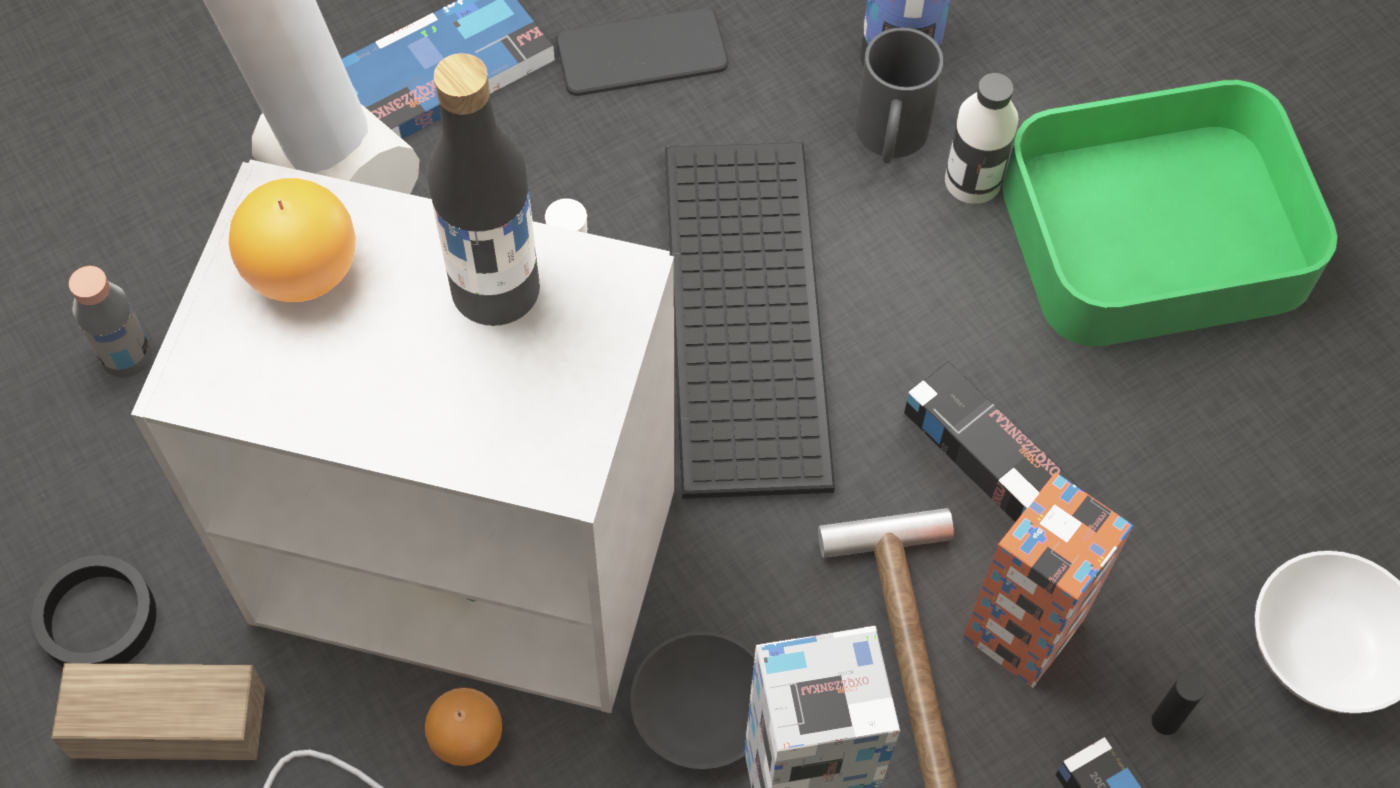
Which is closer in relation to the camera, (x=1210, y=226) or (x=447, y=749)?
(x=447, y=749)

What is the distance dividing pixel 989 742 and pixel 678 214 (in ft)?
1.819

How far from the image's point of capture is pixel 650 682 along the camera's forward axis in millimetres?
1515

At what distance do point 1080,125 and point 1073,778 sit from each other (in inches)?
24.36

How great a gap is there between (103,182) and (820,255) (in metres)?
0.670

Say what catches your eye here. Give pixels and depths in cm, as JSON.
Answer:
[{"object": "bowl", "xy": [1332, 631], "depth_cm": 155.3}, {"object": "box", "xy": [981, 440], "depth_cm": 159.1}]

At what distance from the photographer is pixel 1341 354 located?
1680 millimetres

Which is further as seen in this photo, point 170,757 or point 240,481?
point 170,757

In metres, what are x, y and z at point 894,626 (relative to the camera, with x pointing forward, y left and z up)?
(1.533, -0.158, -0.189)

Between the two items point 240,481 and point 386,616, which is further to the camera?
point 386,616

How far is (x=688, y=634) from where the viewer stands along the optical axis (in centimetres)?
152.0

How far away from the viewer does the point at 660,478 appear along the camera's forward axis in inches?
58.70

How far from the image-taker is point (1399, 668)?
4.974ft

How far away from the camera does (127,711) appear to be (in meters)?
1.456

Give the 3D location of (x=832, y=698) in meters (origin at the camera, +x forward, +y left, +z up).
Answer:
(1.080, -0.076, -0.175)

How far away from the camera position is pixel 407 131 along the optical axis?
177.2cm

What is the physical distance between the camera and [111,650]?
151.2cm

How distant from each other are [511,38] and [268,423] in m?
0.698
